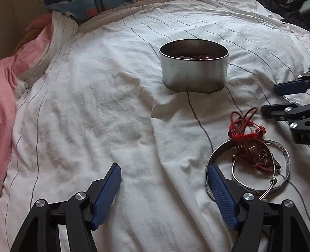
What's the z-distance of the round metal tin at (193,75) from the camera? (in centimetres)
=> 16.7 centimetres.
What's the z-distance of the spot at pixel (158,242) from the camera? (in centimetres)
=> 7.9 centimetres.
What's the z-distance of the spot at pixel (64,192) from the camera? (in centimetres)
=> 12.4 centimetres.
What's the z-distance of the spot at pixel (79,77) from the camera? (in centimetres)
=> 24.2 centimetres.
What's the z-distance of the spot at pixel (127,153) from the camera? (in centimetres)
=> 13.9 centimetres.
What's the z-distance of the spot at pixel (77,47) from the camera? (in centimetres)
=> 45.1 centimetres.
